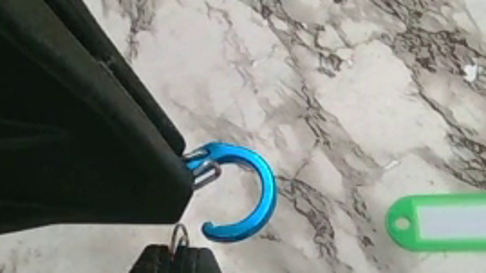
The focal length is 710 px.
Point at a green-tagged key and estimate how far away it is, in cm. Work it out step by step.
Position in the image: (467, 221)
Edge pixels: (454, 194), (454, 250)
Size in the image = 250 − 194 = 56 px
Real size ≈ 2.2 cm
Distance = focal length × real size / size in the image = 710 × 2.2 / 56 = 27.9 cm
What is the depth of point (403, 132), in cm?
28.6
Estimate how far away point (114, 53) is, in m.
0.141
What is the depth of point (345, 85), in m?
0.300
